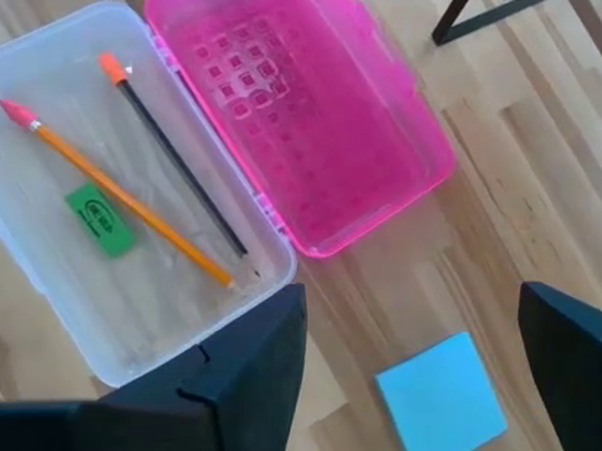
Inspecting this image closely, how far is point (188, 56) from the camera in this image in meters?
0.360

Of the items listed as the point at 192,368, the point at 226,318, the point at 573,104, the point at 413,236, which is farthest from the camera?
the point at 573,104

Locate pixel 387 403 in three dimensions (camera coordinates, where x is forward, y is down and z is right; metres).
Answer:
(0.329, 0.126, 0.062)

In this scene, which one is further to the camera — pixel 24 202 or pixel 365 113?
pixel 365 113

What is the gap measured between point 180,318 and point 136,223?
0.231 feet

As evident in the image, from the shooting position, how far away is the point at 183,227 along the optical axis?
0.338m

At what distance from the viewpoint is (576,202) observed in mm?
370

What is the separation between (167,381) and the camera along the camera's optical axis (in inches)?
2.59

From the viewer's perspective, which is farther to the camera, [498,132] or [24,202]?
[498,132]

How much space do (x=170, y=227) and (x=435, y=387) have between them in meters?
0.218

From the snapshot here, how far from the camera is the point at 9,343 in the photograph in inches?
12.60

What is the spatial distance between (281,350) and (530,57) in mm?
404

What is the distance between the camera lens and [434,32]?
1.239 feet

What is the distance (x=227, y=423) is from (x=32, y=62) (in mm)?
337

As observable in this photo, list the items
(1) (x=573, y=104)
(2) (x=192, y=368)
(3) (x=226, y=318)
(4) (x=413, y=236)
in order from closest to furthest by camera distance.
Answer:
(2) (x=192, y=368) → (3) (x=226, y=318) → (4) (x=413, y=236) → (1) (x=573, y=104)

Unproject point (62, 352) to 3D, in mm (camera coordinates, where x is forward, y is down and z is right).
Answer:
(322, 80, -148)

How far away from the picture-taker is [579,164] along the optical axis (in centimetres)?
37.6

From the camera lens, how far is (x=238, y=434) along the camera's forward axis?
6.8cm

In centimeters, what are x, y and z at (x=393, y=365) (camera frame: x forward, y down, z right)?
(33.6, 10.1, 6.7)

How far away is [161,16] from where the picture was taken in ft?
1.142

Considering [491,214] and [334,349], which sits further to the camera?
[491,214]

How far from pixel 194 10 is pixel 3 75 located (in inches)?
5.11

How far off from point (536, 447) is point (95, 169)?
374 millimetres
